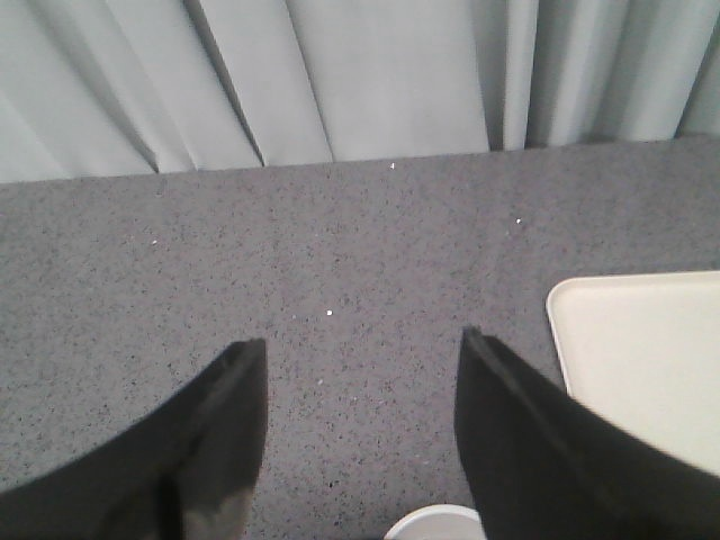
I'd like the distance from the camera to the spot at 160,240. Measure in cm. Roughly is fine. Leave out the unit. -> 63
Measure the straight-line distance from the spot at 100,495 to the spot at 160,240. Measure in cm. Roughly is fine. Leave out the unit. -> 61
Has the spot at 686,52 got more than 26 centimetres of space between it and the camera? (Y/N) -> Y
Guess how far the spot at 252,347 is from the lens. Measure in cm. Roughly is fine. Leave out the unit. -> 11
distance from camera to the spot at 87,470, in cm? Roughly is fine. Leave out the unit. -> 7
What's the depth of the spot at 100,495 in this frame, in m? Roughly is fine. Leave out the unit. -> 0.06
